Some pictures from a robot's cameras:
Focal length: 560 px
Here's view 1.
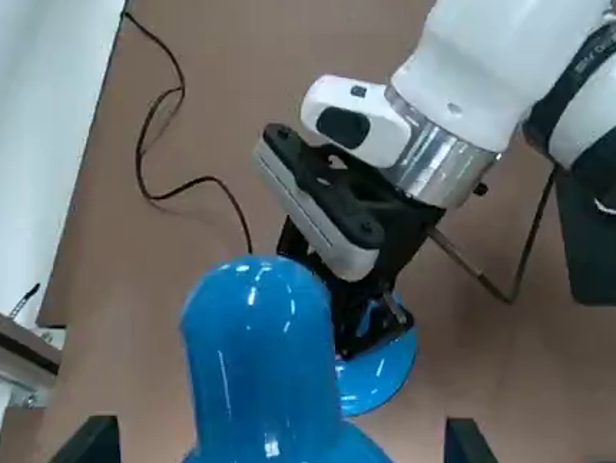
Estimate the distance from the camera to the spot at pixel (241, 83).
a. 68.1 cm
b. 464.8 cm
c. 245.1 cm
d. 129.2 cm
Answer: a
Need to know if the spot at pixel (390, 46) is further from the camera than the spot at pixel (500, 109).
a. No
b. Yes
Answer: b
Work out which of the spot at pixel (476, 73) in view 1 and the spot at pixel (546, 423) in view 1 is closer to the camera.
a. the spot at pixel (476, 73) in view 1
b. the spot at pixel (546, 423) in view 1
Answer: a
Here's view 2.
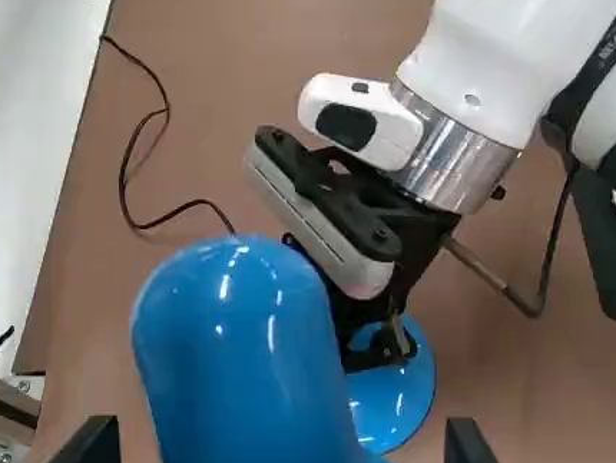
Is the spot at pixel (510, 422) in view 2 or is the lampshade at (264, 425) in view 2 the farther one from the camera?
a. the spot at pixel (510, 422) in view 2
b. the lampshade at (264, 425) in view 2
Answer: a
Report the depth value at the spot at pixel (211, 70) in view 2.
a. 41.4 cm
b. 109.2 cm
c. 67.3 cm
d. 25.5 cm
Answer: c
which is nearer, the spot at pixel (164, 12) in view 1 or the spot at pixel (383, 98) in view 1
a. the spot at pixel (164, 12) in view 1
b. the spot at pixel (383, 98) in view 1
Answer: b
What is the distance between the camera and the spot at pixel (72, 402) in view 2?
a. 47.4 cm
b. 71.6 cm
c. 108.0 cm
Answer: a
